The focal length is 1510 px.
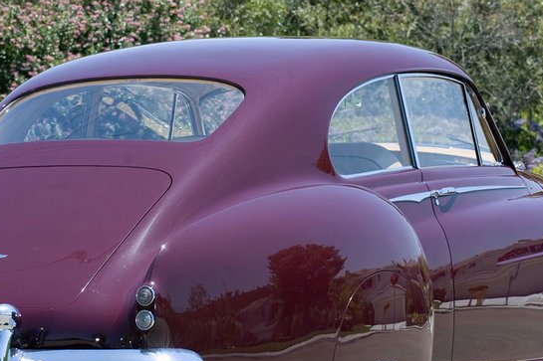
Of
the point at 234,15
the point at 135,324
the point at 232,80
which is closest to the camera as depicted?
the point at 135,324

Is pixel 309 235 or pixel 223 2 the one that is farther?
pixel 223 2

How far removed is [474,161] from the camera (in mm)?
7603

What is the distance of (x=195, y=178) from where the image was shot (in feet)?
19.5

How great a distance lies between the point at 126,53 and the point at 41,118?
0.60 m

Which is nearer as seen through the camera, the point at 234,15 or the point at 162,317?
the point at 162,317

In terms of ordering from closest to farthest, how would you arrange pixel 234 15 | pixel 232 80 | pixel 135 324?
pixel 135 324, pixel 232 80, pixel 234 15

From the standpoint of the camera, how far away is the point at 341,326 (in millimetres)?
5844

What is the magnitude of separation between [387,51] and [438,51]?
72.7 feet

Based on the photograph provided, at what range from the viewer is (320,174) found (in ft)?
20.8

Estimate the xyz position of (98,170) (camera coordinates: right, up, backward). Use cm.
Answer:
(-70, 4, -611)

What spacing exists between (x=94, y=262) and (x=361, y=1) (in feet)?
92.1

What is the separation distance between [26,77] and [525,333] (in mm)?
18545

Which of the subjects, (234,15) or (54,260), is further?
(234,15)

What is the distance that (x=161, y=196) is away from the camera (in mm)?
5848

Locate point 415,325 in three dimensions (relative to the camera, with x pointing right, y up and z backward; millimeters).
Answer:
(589, -593, -6180)

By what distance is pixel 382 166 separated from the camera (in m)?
6.80

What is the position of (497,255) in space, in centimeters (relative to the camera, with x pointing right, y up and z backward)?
(102, -34, -689)

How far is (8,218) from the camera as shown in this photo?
5.95 metres

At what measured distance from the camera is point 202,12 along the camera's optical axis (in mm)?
29540

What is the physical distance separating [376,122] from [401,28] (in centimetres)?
2352

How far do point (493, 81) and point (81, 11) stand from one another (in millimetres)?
9359

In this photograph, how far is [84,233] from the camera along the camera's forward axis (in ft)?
18.9
